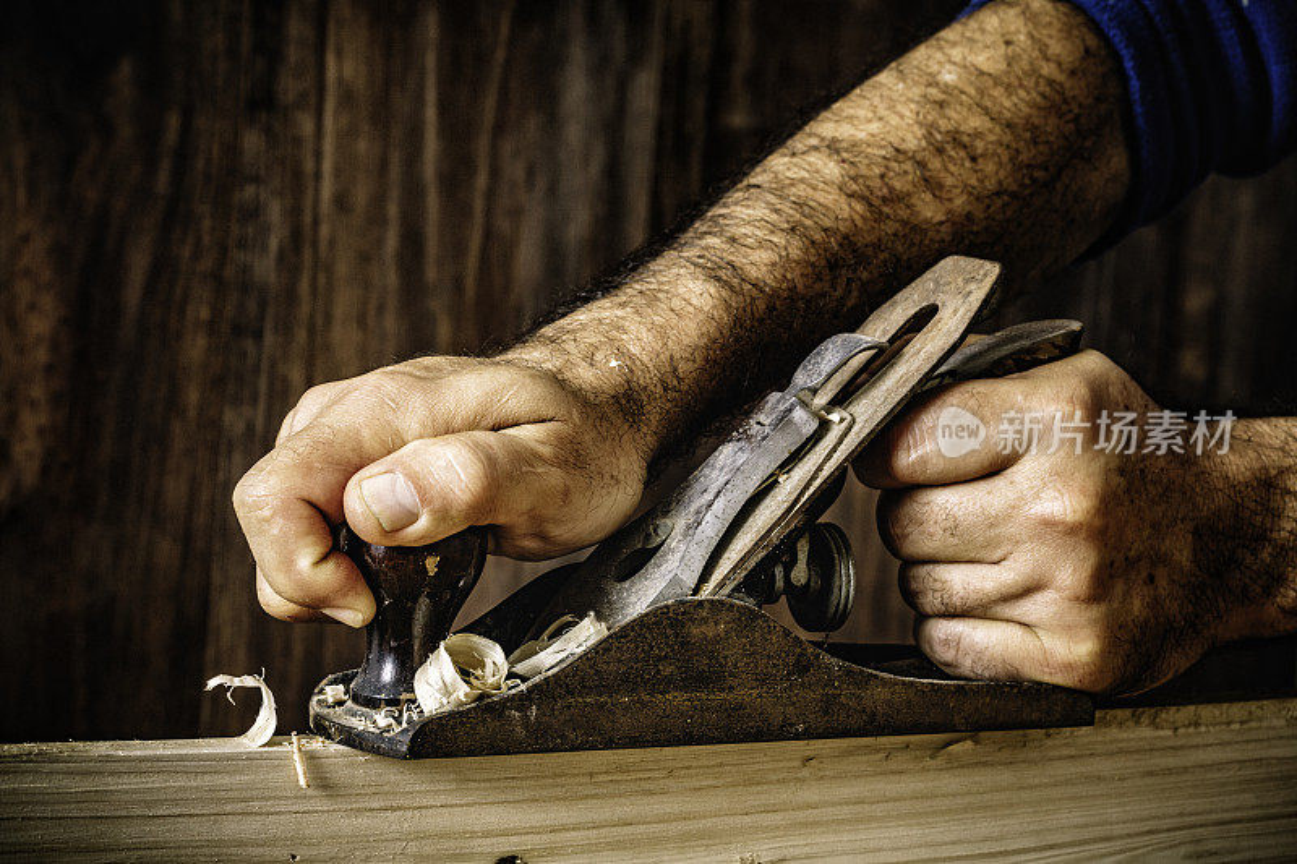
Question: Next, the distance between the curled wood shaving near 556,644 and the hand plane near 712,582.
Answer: Close to 5.2 cm.

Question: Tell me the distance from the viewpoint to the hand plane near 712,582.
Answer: 42.5 cm, roughly.

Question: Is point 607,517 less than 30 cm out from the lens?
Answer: no

